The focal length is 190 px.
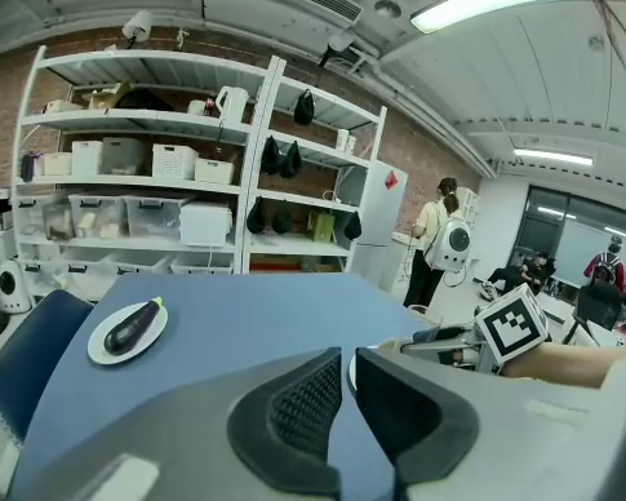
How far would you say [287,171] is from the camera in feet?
4.319

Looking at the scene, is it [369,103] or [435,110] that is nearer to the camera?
[369,103]

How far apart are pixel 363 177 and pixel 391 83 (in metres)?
1.171

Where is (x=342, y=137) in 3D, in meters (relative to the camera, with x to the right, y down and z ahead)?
(0.217, -0.921, 1.453)

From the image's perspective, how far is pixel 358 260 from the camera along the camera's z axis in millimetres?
1919

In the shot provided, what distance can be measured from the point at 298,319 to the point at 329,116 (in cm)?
191.8

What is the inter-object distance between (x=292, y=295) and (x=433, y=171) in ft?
10.904

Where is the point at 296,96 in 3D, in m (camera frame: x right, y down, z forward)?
(-0.173, -1.227, 1.348)

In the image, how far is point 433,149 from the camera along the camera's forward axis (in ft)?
8.540

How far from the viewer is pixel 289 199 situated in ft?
4.752

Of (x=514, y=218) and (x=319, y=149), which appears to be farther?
(x=514, y=218)

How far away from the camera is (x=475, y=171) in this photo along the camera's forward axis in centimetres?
323.4

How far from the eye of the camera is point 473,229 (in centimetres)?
348.1

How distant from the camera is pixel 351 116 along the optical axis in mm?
1577

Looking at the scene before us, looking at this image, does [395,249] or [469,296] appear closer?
[395,249]

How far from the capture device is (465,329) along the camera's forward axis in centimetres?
22.6

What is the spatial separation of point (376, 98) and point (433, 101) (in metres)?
0.946
